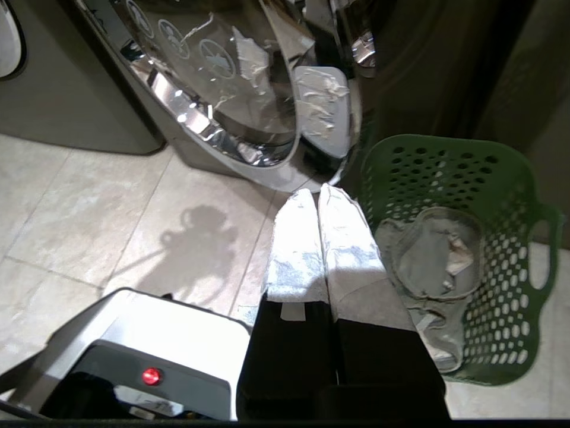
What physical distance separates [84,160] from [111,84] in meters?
0.40

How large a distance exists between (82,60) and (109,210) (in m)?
0.43

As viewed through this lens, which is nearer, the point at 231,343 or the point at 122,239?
the point at 231,343

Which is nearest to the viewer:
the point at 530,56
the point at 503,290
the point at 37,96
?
the point at 530,56

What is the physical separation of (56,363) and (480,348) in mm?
761

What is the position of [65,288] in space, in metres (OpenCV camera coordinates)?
(-0.582, 0.195, 1.003)

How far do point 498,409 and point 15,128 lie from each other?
1.49 meters

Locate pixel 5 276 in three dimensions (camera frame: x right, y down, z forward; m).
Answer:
(-0.775, 0.172, 1.046)

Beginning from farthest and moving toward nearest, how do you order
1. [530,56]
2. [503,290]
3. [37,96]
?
[37,96] → [503,290] → [530,56]

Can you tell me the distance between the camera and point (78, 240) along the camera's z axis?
1063mm

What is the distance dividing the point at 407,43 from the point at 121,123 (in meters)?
0.76

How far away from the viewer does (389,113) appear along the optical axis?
2.299ft

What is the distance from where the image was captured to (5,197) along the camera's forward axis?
1.17m

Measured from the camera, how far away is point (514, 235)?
0.65m

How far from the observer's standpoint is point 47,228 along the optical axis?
1.10 m

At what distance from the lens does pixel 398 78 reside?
0.62 m

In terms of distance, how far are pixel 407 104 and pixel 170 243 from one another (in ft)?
2.23

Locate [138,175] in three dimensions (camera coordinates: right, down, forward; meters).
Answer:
(-0.437, -0.116, 1.136)

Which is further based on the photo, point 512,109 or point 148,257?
point 148,257

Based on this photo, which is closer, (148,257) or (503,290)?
(503,290)

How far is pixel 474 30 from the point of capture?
52.5 centimetres

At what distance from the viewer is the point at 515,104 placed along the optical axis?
1.921ft

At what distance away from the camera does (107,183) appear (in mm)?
1136
